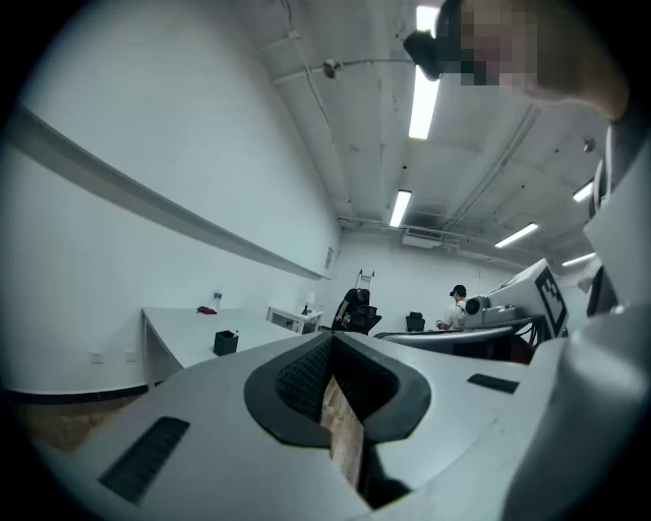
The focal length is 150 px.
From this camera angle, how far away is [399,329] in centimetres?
326.7

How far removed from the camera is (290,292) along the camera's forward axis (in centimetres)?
230.4

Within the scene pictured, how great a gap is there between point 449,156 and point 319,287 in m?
3.312

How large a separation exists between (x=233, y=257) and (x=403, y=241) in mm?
3580

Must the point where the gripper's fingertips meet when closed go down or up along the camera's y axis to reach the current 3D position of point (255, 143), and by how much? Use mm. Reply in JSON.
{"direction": "up", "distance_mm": 987}

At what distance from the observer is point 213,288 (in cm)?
109.3

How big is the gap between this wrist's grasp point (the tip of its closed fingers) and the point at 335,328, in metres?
2.503

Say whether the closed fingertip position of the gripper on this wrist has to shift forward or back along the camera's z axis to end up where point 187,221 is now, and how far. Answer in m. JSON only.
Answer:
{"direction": "forward", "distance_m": 0.697}

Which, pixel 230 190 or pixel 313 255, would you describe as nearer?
pixel 230 190

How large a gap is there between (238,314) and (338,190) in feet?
7.903

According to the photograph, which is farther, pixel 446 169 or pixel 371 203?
pixel 371 203

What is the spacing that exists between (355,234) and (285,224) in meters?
2.764

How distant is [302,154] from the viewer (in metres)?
1.671

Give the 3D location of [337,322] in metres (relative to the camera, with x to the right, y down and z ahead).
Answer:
(0.173, 1.002, 2.338)

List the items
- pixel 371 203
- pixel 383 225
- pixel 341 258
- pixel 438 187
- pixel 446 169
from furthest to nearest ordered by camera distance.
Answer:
pixel 341 258 → pixel 383 225 → pixel 371 203 → pixel 438 187 → pixel 446 169

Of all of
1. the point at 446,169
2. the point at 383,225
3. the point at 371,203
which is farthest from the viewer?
the point at 383,225

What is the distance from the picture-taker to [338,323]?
2326mm

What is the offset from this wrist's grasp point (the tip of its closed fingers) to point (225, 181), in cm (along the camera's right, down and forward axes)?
(-69.2, -58.0, 75.8)

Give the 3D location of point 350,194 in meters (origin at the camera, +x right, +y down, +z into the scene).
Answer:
(0.430, -1.151, 2.609)

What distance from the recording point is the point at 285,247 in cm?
176.7

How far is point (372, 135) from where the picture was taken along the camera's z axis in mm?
1557

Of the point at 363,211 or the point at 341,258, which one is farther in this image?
the point at 341,258

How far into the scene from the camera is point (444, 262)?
3362mm

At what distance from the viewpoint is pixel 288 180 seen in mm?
1551

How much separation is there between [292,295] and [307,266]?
1.742 ft

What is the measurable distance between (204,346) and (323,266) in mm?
2662

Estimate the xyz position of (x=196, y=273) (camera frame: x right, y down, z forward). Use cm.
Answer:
(-95.7, 10.4, 93.9)
